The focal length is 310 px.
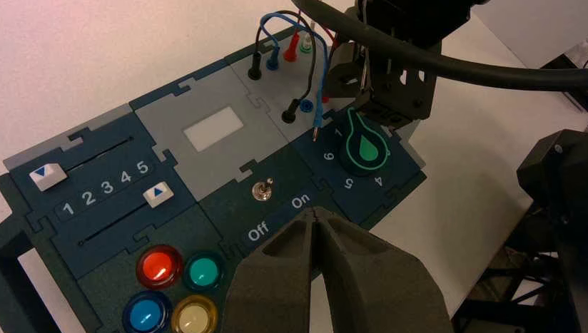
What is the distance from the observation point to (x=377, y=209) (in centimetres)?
29.0

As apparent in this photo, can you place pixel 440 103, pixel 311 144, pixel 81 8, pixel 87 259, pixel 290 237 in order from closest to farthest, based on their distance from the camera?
pixel 290 237, pixel 87 259, pixel 311 144, pixel 81 8, pixel 440 103

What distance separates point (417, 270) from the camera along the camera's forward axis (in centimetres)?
8.0

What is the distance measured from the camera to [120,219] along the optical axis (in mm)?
238

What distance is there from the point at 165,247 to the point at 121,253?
31 mm

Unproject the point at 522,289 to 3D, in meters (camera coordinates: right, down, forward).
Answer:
(0.956, 0.517, 1.276)

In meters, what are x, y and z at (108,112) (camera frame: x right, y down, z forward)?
(-0.158, -0.046, 0.263)

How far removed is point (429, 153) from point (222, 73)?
296 millimetres

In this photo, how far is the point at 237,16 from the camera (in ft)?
1.420

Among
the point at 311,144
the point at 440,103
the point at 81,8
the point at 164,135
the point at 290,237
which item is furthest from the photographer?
the point at 440,103

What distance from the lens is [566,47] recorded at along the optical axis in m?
0.488

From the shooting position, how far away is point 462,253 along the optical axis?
1.262 feet

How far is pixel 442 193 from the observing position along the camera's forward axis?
41.0 cm

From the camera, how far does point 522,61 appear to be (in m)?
0.545

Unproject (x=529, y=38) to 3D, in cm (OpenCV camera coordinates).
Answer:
(39.8, -21.7, 51.9)

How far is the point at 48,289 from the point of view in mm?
267

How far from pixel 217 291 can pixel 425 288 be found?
200 mm

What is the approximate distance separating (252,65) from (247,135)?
73 millimetres

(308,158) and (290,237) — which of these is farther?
(308,158)

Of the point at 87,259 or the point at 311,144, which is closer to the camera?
the point at 87,259

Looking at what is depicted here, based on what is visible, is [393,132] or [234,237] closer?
[234,237]

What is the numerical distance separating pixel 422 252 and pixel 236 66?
0.994 ft

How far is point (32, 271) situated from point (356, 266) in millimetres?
313
